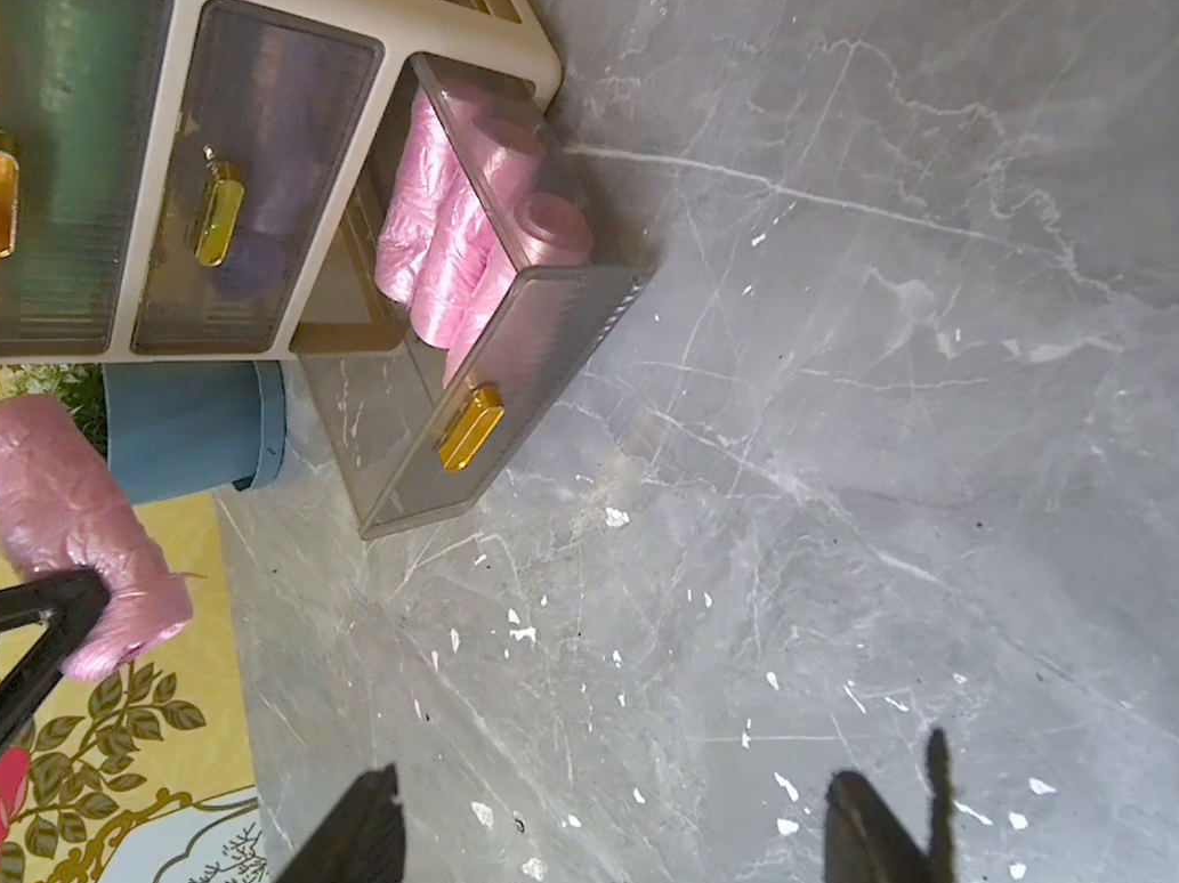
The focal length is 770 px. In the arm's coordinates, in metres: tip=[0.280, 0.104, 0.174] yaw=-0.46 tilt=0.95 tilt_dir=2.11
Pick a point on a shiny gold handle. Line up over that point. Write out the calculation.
Shiny gold handle: pixel (481, 415)
Spot straight below the gripper: (1081, 577)
Error right in the image: about -0.205 m
Error up in the image: about 0.032 m
Image right, in the arm's axes = (cos(yaw), sin(yaw)) = (cos(-0.46), sin(-0.46)) = (0.896, -0.444)
Image up, in the arm's axes = (-sin(yaw), cos(yaw)) = (0.444, 0.896)
Move = error right * image right + error up * image up = -0.205 * (0.896, -0.444) + 0.032 * (0.444, 0.896) = (-0.169, 0.120) m
Goal = tip + move = (0.280, 0.104) + (-0.169, 0.120) = (0.111, 0.224) m
Length of the move = sqrt((-0.169)^2 + 0.120^2) = 0.207 m
Already lined up (within 0.02 m)? 0.207 >= 0.02, so no
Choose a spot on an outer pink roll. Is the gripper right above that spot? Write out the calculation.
Outer pink roll: pixel (55, 505)
Spot straight below the gripper: (1081, 577)
Error right in the image: about -0.237 m
Error up in the image: about 0.008 m
Image right, in the arm's axes = (cos(yaw), sin(yaw)) = (cos(-0.46), sin(-0.46)) = (0.896, -0.444)
Image up, in the arm's axes = (-sin(yaw), cos(yaw)) = (0.444, 0.896)
Move = error right * image right + error up * image up = -0.237 * (0.896, -0.444) + 0.008 * (0.444, 0.896) = (-0.209, 0.112) m
Goal = tip + move = (0.280, 0.104) + (-0.209, 0.112) = (0.071, 0.216) m
Length of the move = sqrt((-0.209)^2 + 0.112^2) = 0.237 m
Lined up (within 0.02 m)? 0.237 >= 0.02, so no
